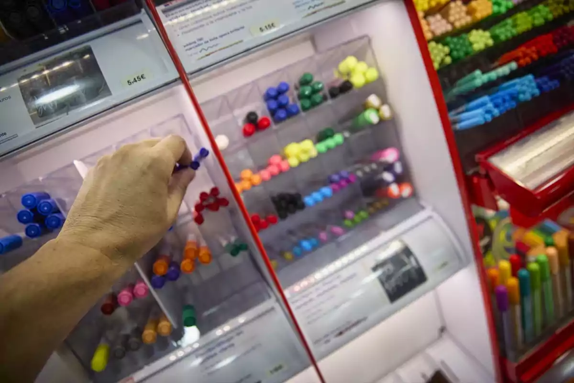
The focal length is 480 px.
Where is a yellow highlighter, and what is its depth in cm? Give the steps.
Location: (514, 312)
Edges: (512, 276), (517, 350)
Size in pixels = √((517 − 512)² + (350 − 276)²) = 74 px
Actual size ≈ 11.4 cm
Distance = focal length × actual size ÷ size in pixels = 480 × 11.4 ÷ 74 = 73.9 cm
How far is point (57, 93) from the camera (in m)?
0.516
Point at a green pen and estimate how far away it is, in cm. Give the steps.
Location: (535, 296)
Edges: (533, 262), (538, 335)
Size in pixels = √((538 − 533)² + (335 − 262)²) = 73 px
Actual size ≈ 11.6 cm
Distance = focal length × actual size ÷ size in pixels = 480 × 11.6 ÷ 73 = 76.3 cm
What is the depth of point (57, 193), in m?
0.613
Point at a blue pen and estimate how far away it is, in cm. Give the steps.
Location: (525, 304)
Edges: (523, 268), (529, 342)
Size in pixels = √((529 − 523)² + (342 − 268)²) = 74 px
Actual size ≈ 11.4 cm
Distance = focal length × actual size ÷ size in pixels = 480 × 11.4 ÷ 74 = 73.9 cm
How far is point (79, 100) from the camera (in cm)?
51.6
